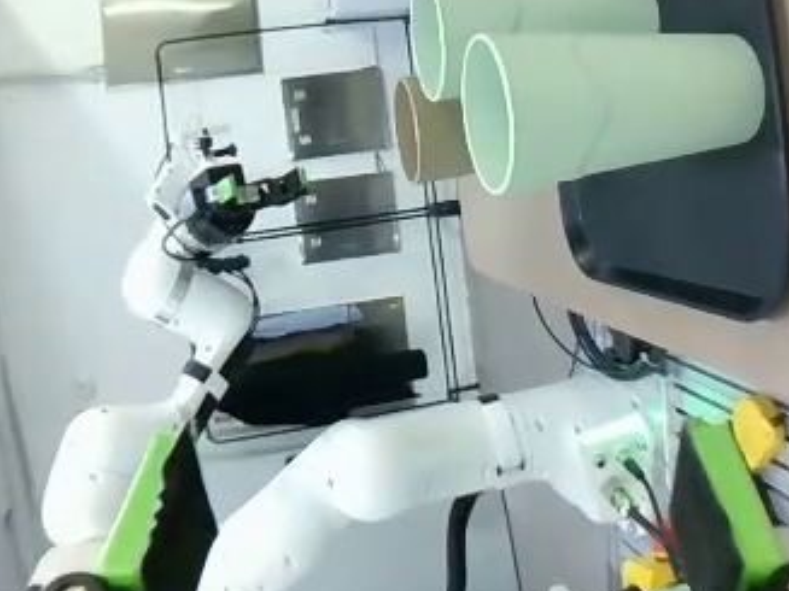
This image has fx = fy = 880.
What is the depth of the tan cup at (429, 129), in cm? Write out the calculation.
True size: about 7.2 cm
Edges: (421, 87), (439, 180)
Size in pixels = sqrt((439 - 421)^2 + (180 - 87)^2) = 95 px
Distance from the camera = focal length * true size / size in pixels = 880 * 7.2 / 95 = 66.7 cm
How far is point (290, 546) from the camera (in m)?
0.926
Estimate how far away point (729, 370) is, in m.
0.547
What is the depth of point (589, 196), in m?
0.741
